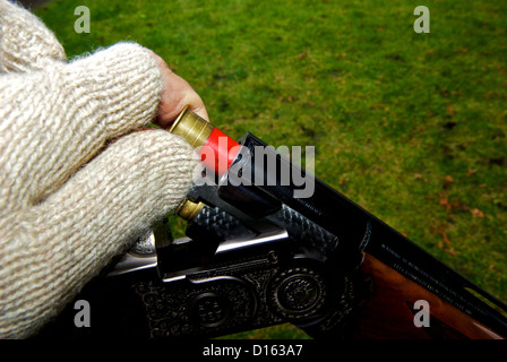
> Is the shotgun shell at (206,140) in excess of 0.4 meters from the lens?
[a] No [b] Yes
a
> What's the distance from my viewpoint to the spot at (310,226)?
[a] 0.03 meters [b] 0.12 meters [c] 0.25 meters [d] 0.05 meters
c
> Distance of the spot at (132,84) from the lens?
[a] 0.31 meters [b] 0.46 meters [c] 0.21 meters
c
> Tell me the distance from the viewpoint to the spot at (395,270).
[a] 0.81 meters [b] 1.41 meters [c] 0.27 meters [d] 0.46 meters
c
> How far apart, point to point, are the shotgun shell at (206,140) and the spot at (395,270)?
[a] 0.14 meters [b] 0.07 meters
a
